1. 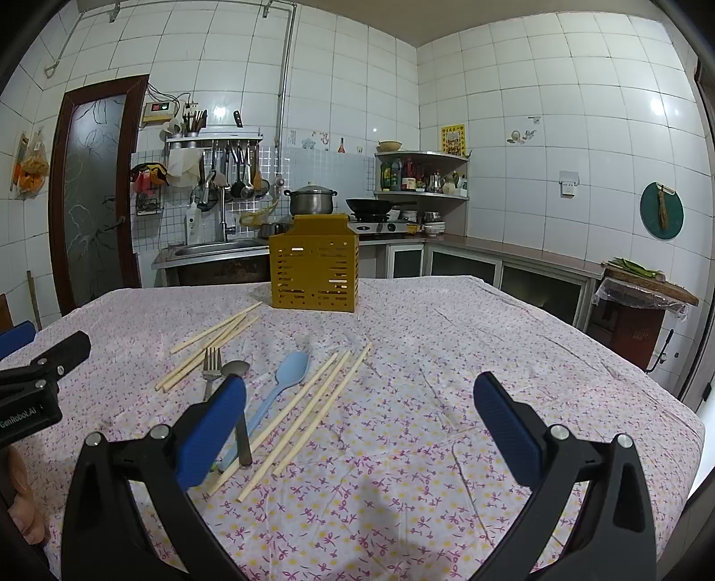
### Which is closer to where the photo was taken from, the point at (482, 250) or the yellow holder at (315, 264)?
The yellow holder at (315, 264)

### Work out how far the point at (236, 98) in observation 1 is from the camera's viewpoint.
Around 1.28 m

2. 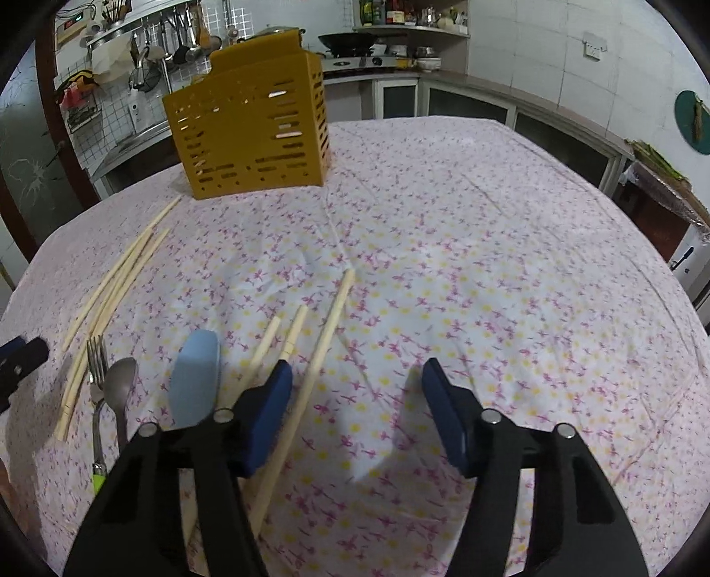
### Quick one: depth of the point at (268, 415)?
Around 0.08 m

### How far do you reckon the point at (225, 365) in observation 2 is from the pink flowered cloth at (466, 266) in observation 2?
Around 0.16 m

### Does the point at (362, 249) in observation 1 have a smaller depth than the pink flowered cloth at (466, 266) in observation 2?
Nope

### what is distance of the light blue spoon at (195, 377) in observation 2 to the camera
Around 0.12 m

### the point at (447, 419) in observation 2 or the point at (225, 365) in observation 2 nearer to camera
The point at (447, 419) in observation 2

